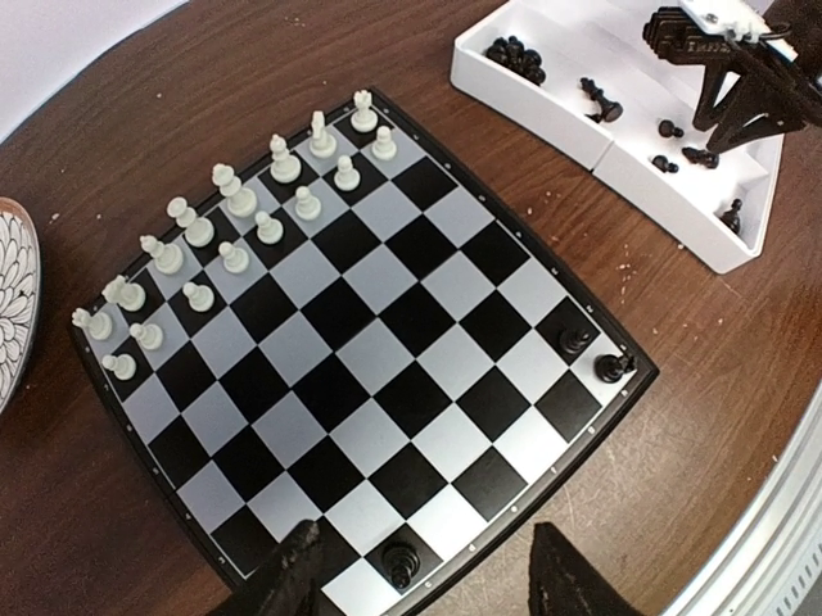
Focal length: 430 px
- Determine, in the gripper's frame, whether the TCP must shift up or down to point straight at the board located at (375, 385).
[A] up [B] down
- B
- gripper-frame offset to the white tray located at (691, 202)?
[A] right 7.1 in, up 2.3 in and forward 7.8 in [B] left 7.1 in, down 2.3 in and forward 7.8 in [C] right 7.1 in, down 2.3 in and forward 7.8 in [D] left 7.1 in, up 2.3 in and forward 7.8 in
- A
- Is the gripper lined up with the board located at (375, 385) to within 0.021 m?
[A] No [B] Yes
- A
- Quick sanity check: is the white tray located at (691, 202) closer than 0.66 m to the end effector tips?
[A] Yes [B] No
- A
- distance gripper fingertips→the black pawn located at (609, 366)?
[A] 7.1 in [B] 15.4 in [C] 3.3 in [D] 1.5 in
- A
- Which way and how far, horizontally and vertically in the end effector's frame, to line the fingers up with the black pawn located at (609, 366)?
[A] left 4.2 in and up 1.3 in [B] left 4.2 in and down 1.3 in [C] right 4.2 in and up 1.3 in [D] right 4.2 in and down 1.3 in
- D
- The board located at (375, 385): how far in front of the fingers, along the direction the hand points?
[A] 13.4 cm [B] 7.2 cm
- A
